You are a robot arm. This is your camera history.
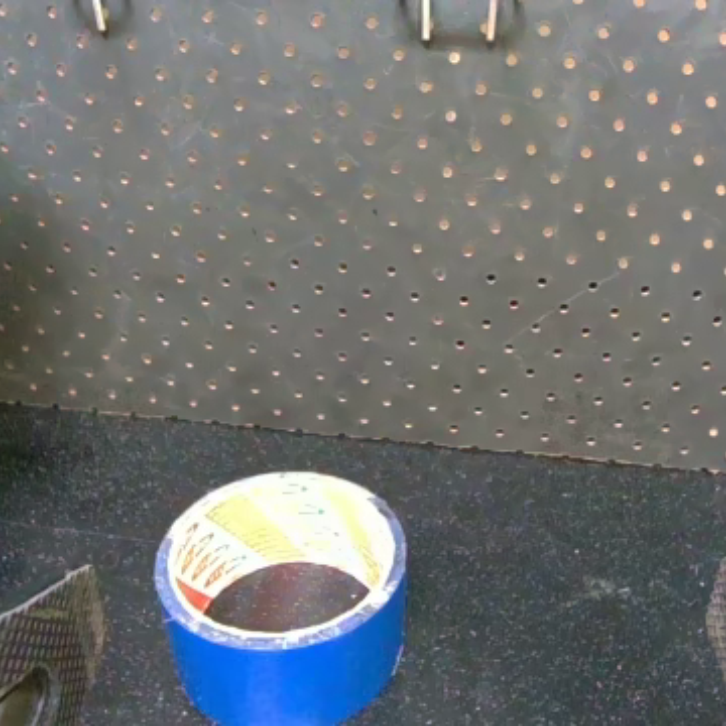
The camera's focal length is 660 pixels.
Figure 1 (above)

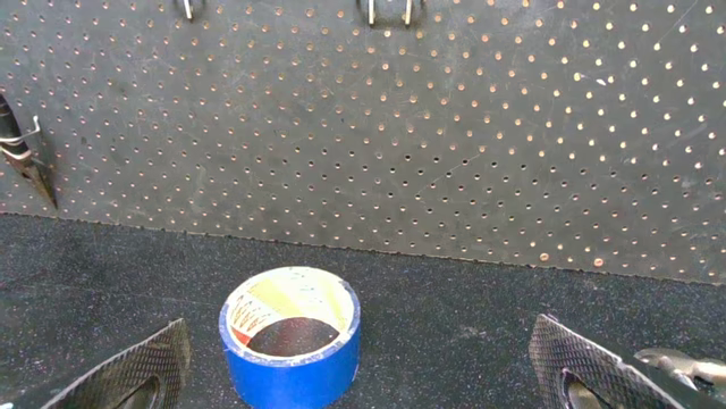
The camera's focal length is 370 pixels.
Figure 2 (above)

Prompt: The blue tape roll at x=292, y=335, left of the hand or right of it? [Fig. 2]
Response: Left

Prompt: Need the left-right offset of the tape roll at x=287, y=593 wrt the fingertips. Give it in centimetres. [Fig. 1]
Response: Left: 5.4 centimeters

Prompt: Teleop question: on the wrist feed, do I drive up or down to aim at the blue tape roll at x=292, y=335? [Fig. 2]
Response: Down

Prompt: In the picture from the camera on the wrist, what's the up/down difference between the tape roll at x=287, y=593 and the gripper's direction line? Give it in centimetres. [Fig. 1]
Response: Down: 14.3 centimeters

